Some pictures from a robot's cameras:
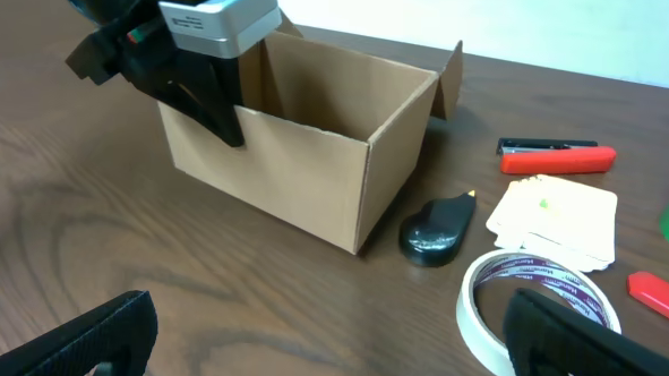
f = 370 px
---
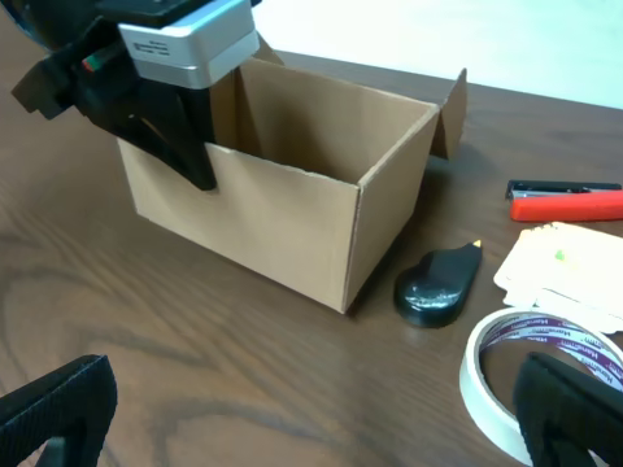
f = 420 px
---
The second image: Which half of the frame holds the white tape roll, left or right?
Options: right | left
right

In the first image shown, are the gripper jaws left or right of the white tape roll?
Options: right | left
left

